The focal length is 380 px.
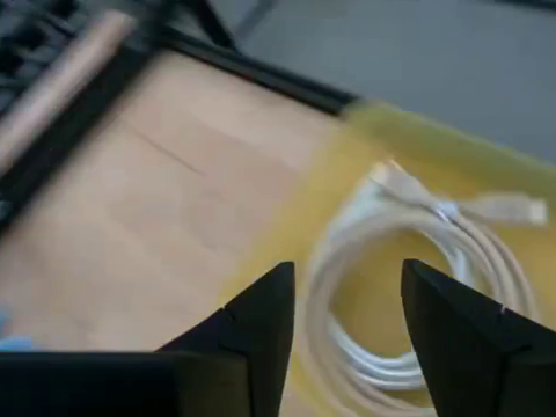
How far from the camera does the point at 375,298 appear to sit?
0.864ft

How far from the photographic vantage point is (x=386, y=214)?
0.242m

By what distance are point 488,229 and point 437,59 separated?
52.29 inches

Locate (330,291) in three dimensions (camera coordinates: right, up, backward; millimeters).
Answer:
(35, -55, -244)

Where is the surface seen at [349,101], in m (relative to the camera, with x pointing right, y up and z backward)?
(0.065, 0.098, -0.336)

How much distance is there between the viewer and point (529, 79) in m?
1.153

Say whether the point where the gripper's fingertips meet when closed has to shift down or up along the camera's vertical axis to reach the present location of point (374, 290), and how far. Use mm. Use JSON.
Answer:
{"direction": "down", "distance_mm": 40}

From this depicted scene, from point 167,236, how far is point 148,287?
0.166 ft

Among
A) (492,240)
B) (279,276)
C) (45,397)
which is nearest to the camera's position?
(45,397)

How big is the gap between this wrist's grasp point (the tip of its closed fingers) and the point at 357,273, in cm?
17.6

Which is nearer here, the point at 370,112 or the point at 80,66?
the point at 370,112

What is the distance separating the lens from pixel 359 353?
0.233 meters

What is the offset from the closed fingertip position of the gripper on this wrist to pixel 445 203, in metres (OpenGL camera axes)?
(0.087, 0.022, -0.122)

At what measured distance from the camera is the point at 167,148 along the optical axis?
42.8cm

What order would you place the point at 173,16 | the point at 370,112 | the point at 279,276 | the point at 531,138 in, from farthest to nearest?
1. the point at 531,138
2. the point at 173,16
3. the point at 370,112
4. the point at 279,276

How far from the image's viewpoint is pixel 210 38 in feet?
1.528

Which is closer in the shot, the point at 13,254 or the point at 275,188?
the point at 275,188

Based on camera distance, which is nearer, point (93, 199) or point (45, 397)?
point (45, 397)

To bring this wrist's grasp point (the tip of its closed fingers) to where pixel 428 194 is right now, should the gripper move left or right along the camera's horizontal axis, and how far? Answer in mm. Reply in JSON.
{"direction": "right", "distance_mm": 78}

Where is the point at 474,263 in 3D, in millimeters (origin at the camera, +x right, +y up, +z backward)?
(122, -34, -222)

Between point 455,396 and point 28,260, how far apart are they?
19.35 inches

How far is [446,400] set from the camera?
0.247 ft

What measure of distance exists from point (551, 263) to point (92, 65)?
587mm

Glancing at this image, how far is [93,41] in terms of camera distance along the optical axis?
58.2 cm

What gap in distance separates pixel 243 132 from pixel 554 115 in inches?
44.74

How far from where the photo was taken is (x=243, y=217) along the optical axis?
347 millimetres

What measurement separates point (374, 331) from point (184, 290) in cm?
17.4
